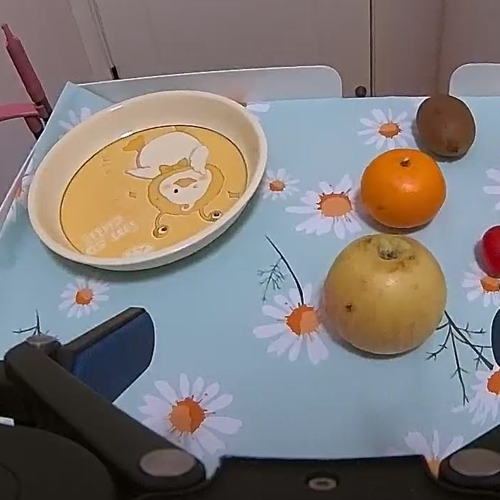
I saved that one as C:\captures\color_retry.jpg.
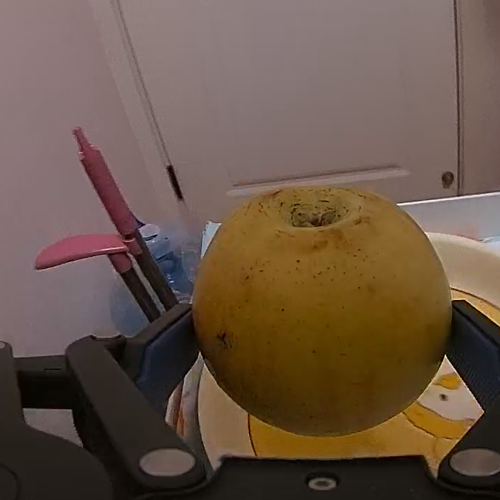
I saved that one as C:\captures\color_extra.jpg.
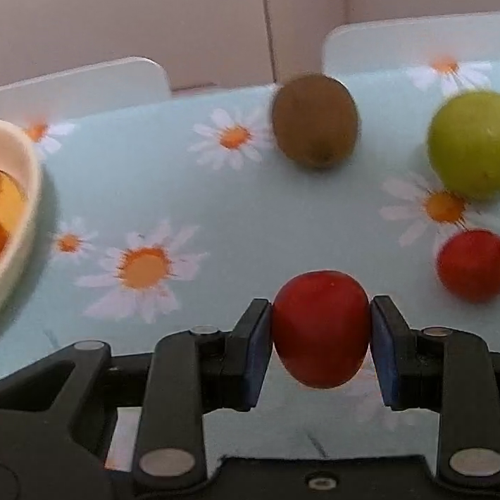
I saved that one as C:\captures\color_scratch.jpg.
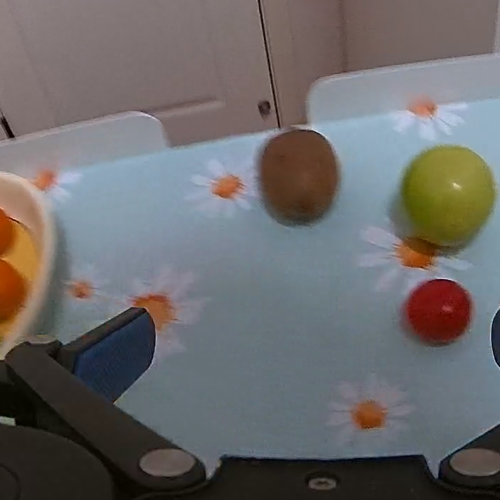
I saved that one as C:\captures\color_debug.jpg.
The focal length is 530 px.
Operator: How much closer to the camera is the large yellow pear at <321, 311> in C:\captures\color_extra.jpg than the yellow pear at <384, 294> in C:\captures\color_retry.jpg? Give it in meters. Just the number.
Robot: 0.17
